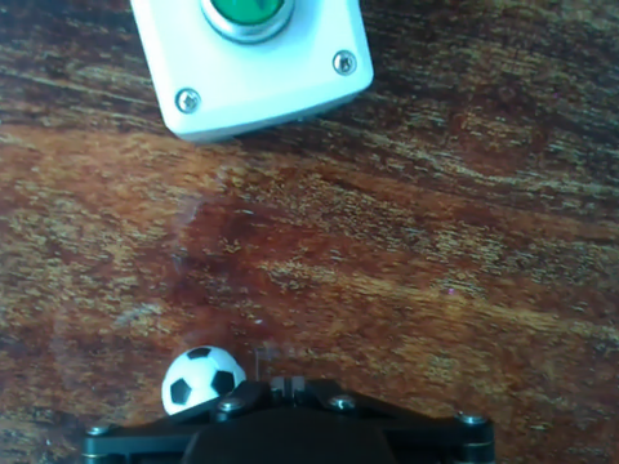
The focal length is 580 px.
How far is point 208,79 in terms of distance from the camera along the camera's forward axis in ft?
0.60

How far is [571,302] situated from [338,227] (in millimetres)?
120

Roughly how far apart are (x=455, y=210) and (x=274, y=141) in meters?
0.09

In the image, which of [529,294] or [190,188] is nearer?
[190,188]

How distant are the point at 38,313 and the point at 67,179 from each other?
6.1cm

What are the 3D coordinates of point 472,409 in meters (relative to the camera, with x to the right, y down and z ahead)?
(0.079, 0.085, 0.284)

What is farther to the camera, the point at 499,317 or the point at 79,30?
the point at 499,317

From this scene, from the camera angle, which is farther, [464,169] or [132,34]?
[464,169]

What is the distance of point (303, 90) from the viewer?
0.611 ft

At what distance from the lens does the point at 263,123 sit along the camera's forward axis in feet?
0.66

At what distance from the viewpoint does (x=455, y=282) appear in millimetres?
277

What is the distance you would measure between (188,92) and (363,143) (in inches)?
4.07

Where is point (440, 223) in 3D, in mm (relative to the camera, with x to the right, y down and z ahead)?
(61, -4, 273)

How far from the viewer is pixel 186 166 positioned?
257 millimetres

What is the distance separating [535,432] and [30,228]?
0.26 metres

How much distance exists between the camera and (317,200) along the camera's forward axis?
0.871 feet

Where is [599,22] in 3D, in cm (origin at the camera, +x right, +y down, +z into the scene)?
(13.3, -9.7, 27.1)

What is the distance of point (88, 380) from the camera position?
0.26 meters

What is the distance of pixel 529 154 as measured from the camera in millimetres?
274

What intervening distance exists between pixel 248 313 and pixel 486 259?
11.5 centimetres

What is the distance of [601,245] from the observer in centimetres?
28.3
